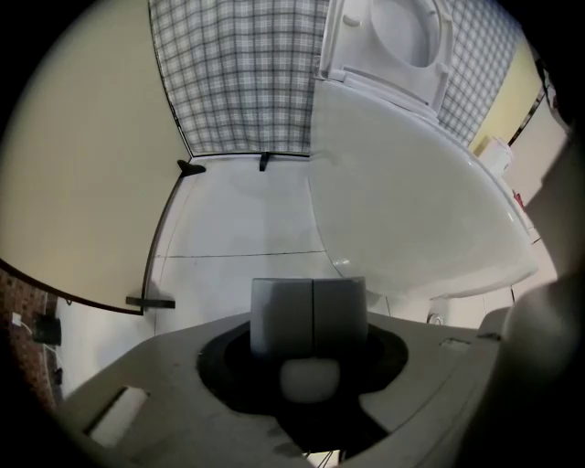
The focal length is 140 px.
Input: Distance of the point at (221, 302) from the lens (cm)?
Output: That's 36.5 cm.
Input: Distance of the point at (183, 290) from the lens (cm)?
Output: That's 36.6 cm.
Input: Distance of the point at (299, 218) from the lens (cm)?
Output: That's 52.8 cm.
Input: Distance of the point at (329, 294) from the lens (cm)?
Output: That's 8.1 cm.
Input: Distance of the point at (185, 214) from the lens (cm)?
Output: That's 51.0 cm.
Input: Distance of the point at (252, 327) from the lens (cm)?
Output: That's 7.5 cm.
